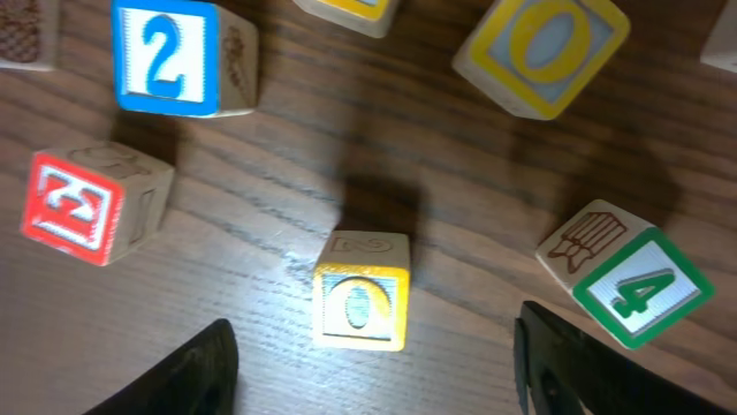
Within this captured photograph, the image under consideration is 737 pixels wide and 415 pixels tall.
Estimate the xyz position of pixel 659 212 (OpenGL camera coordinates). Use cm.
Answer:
(10.5, -0.2, -13.2)

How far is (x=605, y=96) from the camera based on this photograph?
0.12 meters

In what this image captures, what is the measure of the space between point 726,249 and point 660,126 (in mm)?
53

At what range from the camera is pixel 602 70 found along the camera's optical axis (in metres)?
0.12

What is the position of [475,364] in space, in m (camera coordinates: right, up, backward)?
(0.046, -0.066, -0.154)

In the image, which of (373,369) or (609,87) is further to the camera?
(373,369)

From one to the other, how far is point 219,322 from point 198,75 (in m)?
0.07

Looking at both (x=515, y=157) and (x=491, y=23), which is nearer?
(x=491, y=23)

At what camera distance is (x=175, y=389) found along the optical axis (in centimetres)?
7.0

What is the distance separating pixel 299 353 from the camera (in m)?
0.16

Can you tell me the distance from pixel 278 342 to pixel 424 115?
110mm

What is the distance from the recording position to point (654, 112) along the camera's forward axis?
0.12 metres

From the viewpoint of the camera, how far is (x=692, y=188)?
128 mm

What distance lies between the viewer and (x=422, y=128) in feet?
0.43

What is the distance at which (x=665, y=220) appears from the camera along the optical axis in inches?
5.20

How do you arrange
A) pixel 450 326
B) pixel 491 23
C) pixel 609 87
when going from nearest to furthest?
1. pixel 491 23
2. pixel 609 87
3. pixel 450 326

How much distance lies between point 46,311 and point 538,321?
0.20 metres

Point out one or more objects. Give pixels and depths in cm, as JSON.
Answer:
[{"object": "red-lettered cube", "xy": [75, 206], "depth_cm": 11.6}]
